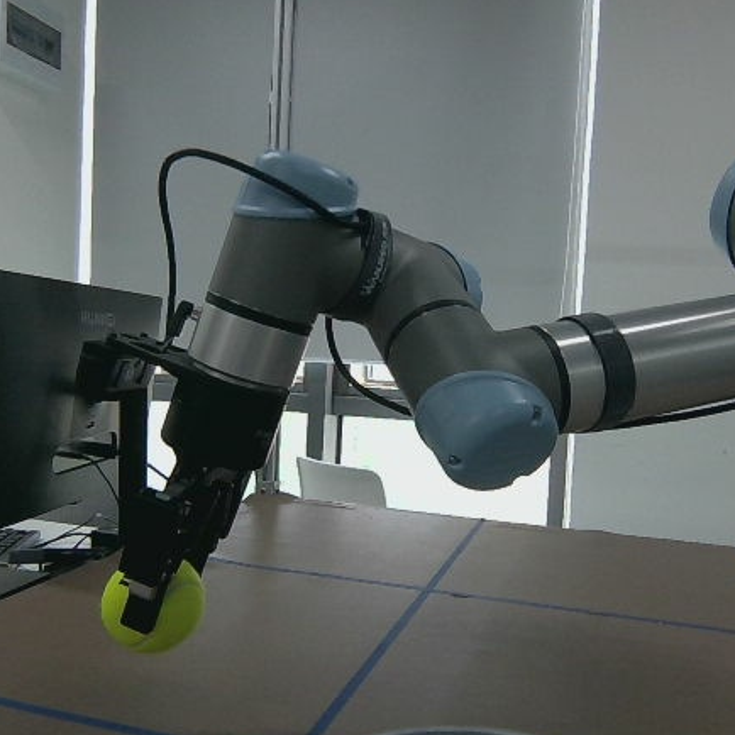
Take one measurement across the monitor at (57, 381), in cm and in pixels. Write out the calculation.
Physical size ~ 31.9 cm
Edges: (43, 516), (68, 281)
Size in the image = sqrt((68 - 43)**2 + (516 - 281)**2) = 236 px
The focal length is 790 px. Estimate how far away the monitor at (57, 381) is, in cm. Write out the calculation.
Depth = focal length * physical size / size in the image = 790 * 31.9 / 236 = 106.8 cm
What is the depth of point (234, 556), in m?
1.00
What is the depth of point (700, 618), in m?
0.86
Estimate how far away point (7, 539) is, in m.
1.22
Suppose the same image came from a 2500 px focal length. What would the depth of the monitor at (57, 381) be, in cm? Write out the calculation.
Depth = focal length * physical size / size in the image = 2500 * 31.9 / 236 = 337.9 cm
